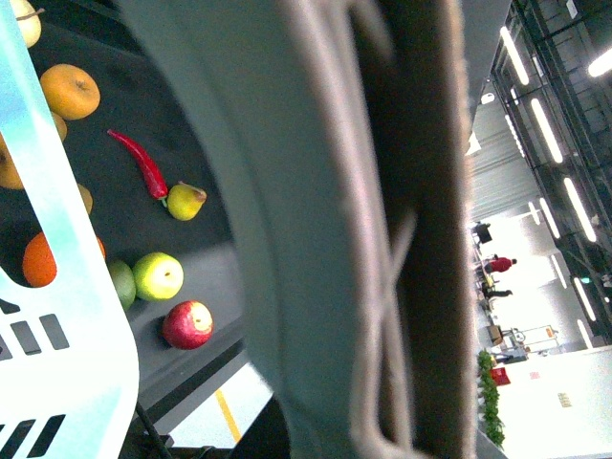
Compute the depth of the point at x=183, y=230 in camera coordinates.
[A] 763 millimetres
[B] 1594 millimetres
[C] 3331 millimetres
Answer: A
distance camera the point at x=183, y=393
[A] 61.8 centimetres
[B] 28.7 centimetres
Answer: A
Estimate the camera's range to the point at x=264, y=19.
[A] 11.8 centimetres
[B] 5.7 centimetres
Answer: B
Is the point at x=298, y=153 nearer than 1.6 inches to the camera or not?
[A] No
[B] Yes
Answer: A
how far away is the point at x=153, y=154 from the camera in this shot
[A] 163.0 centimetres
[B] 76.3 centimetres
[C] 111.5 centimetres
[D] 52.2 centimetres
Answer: B
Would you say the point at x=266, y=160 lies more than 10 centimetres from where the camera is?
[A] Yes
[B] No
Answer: B
